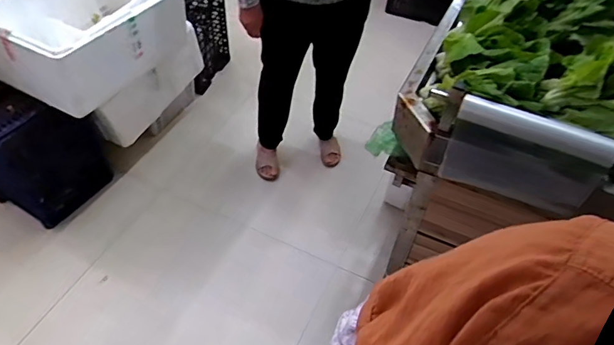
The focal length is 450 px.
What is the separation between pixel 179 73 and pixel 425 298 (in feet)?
5.942

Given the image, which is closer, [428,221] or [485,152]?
[485,152]

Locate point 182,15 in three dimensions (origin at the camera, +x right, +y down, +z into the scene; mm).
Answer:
(-472, -592, 1698)

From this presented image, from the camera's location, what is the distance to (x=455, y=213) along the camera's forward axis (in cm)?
114.3

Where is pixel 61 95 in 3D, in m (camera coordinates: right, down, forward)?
(-0.761, -0.238, 1.394)

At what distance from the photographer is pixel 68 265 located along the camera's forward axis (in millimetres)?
1601

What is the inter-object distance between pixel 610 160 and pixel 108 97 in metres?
1.445

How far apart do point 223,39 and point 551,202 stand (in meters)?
1.863

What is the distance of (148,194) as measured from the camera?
180.8 cm

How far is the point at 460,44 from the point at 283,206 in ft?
3.407

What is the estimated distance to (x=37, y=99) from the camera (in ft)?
4.884

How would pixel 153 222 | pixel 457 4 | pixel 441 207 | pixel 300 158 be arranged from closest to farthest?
pixel 441 207 → pixel 457 4 → pixel 153 222 → pixel 300 158

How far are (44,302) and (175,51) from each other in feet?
3.380

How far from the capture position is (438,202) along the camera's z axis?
3.743ft

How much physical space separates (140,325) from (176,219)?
43.8 centimetres

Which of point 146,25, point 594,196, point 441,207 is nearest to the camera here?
point 594,196

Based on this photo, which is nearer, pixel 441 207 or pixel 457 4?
pixel 441 207

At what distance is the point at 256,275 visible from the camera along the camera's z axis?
1623 millimetres

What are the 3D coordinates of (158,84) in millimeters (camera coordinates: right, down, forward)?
(-590, -350, 1784)

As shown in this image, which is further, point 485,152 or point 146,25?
point 146,25

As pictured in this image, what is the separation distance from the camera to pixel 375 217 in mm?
1945

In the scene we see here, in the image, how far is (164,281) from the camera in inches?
63.45

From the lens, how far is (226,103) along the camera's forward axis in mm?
2076
